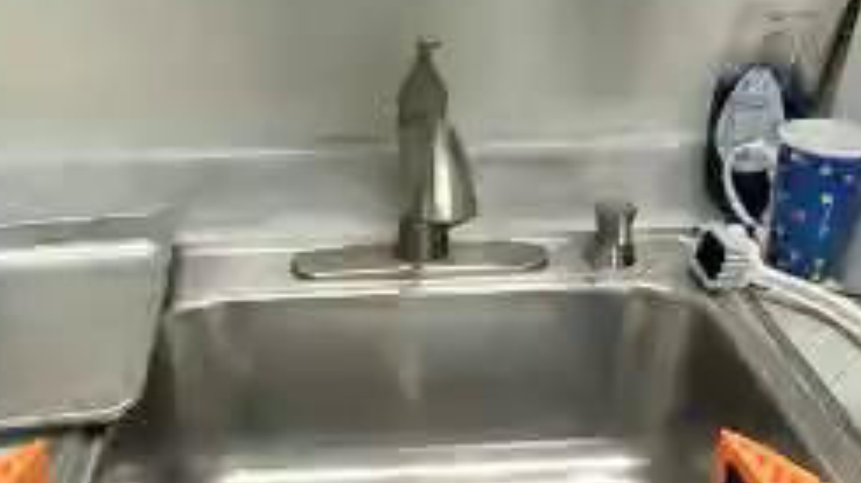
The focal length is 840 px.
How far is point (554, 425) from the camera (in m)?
0.877
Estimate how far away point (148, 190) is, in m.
0.882
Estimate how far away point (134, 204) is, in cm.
88.7
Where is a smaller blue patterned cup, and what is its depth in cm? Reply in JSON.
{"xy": [820, 162], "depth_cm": 74.0}
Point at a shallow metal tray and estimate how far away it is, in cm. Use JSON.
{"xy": [29, 327], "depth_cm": 75.5}
